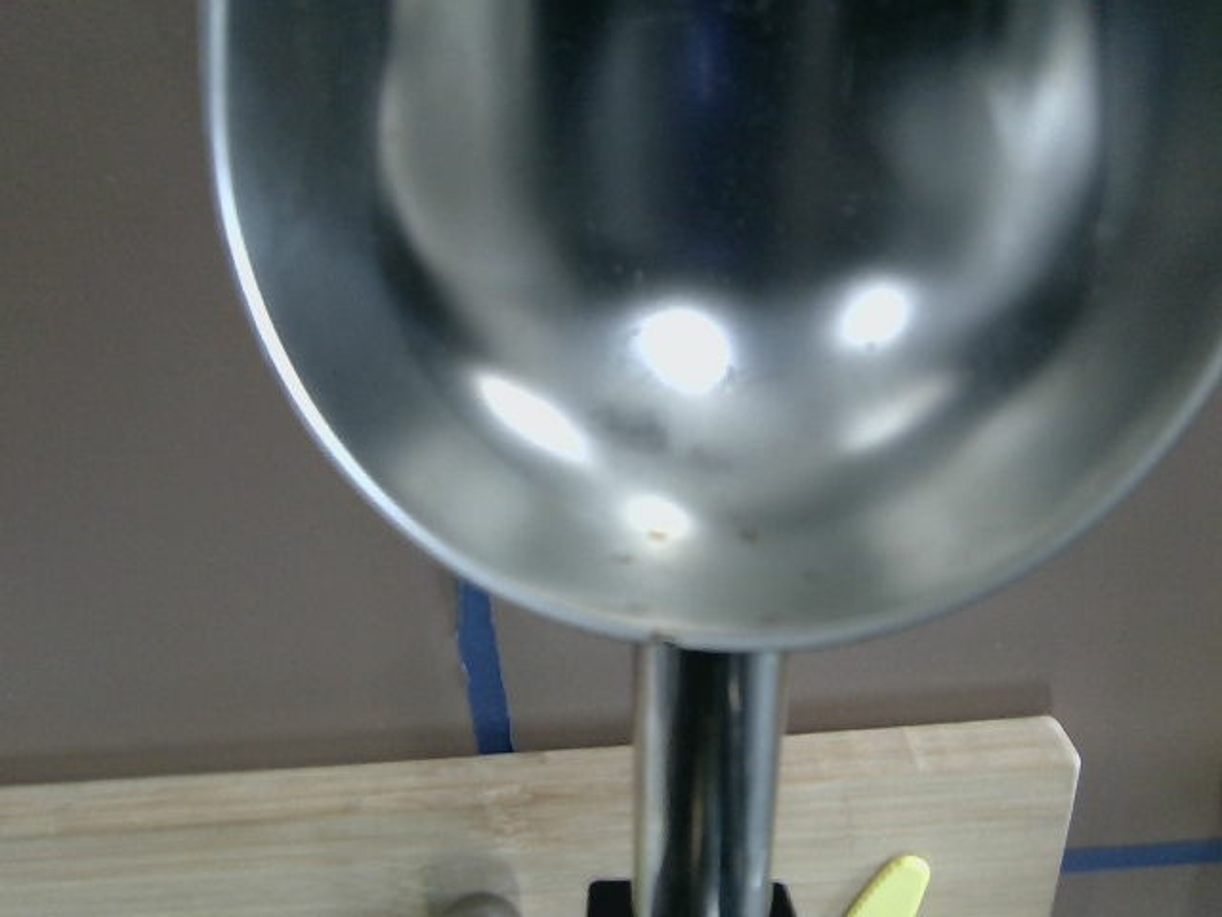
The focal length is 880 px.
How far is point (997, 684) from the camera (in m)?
0.231
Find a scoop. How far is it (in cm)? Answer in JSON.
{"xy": [739, 325], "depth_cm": 12.7}
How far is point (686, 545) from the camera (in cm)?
10.9
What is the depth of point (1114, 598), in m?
0.219
